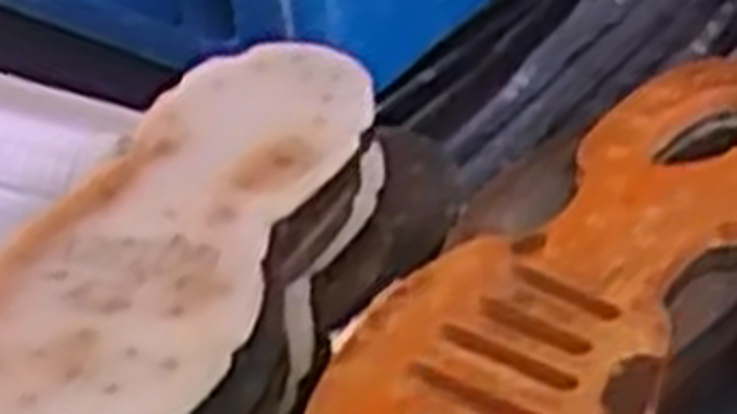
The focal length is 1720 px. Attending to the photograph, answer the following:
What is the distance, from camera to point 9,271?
0.657 meters

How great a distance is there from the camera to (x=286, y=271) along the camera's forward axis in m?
0.674

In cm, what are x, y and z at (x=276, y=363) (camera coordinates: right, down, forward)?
(-3.4, 5.8, 64.0)

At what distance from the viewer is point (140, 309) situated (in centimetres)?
61.9

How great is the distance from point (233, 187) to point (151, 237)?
4.1cm

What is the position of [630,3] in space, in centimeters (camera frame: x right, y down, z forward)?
(19.5, -15.2, 127.5)

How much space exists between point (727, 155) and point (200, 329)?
0.659ft

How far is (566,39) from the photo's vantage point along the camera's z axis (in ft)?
3.919

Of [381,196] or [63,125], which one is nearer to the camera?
[381,196]

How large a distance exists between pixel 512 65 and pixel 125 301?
21.78 inches

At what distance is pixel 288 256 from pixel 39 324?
0.102 meters

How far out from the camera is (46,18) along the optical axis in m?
1.123

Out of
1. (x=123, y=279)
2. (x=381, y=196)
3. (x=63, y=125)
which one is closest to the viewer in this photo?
(x=123, y=279)

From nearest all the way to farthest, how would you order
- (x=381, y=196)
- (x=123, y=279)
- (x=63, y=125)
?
(x=123, y=279), (x=381, y=196), (x=63, y=125)

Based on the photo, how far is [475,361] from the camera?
551 millimetres

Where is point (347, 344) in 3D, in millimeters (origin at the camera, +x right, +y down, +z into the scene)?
(-7, 45, 565)

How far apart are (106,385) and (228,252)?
0.082 m

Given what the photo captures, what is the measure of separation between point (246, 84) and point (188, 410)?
0.617ft

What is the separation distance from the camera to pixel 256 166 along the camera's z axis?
0.686m

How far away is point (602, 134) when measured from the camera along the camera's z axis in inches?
24.89

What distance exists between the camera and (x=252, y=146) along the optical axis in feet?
2.286
